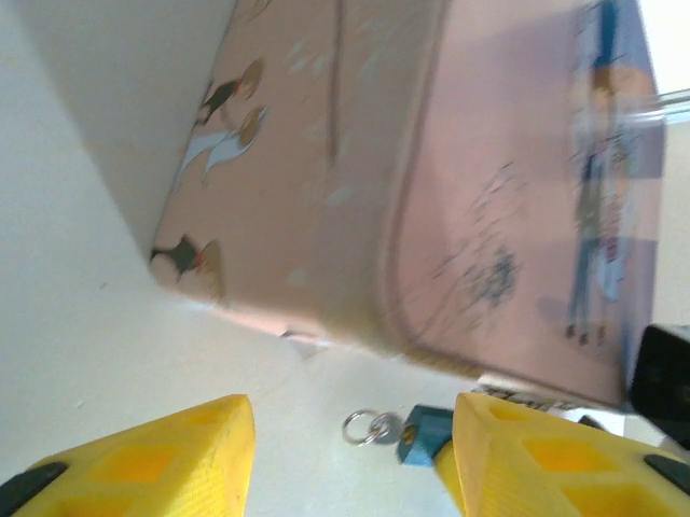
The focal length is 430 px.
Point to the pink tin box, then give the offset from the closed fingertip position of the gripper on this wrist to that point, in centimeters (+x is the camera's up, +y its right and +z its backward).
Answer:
(430, 194), offset (4.6, 1.3, 1.9)

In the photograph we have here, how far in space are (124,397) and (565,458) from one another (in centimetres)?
10.6

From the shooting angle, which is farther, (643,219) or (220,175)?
(643,219)

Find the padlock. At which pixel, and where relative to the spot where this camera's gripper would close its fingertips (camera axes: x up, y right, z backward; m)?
(424, 436), offset (-0.035, 0.029, -0.071)

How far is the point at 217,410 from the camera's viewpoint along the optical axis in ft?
0.267

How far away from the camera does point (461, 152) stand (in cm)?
8.2

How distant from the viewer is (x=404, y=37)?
0.077 meters

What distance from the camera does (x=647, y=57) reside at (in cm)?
19.8

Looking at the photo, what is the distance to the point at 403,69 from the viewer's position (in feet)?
0.244

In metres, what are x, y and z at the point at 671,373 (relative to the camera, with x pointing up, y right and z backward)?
(-0.048, 0.136, -0.176)

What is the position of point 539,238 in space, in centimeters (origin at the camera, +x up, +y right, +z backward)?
(0.5, 5.2, -11.2)

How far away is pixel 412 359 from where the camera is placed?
0.074m

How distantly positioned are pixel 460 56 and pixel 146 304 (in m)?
0.100

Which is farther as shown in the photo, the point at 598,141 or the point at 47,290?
the point at 598,141

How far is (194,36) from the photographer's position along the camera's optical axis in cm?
12.5

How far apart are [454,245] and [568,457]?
0.041m

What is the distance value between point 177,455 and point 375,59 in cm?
7.8

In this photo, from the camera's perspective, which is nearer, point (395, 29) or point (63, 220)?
point (395, 29)

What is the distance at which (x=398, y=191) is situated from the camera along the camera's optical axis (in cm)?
6.9
